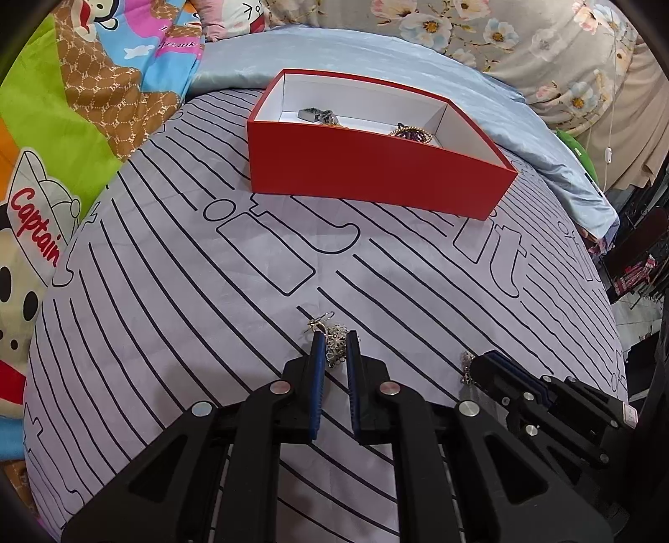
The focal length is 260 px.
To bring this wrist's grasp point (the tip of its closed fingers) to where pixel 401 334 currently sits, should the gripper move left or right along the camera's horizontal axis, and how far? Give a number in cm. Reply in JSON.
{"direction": "right", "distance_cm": 4.2}

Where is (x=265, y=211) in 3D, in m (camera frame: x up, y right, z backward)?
(0.046, -0.053, -0.189)

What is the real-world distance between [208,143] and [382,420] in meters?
0.288

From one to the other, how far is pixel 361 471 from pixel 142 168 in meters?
0.314

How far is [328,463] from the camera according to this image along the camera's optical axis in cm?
10.7

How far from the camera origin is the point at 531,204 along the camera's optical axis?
0.276 metres

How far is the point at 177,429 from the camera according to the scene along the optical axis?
0.054 m

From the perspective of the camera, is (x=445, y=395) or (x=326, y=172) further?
(x=326, y=172)

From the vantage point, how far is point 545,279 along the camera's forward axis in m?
0.204

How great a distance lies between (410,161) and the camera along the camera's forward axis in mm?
173

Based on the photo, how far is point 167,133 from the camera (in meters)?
0.239

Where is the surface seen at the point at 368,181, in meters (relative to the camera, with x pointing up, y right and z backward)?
(0.070, 0.026, -0.191)

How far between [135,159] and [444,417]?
0.338 meters

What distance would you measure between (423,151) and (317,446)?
0.200m

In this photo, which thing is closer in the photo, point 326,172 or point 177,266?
point 177,266

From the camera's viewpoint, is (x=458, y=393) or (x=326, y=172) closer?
(x=458, y=393)

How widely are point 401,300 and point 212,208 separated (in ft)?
0.515

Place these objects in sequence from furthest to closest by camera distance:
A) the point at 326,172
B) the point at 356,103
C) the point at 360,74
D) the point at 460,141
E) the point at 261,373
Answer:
the point at 360,74, the point at 356,103, the point at 460,141, the point at 326,172, the point at 261,373

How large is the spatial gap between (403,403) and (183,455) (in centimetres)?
6.5

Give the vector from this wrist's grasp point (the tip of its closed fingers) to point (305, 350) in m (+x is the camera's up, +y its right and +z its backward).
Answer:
(-0.010, -0.016, -0.010)

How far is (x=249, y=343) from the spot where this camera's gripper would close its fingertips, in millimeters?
49

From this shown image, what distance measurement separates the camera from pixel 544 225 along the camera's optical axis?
256 millimetres

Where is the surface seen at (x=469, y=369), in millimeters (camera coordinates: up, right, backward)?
(-64, 88, -143)

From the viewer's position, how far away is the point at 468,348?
15.5 cm

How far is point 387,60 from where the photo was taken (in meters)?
0.490

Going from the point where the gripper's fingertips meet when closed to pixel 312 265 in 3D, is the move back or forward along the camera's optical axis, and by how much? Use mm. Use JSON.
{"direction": "forward", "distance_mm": 40}

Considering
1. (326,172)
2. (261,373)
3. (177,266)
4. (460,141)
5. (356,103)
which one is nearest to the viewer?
(261,373)
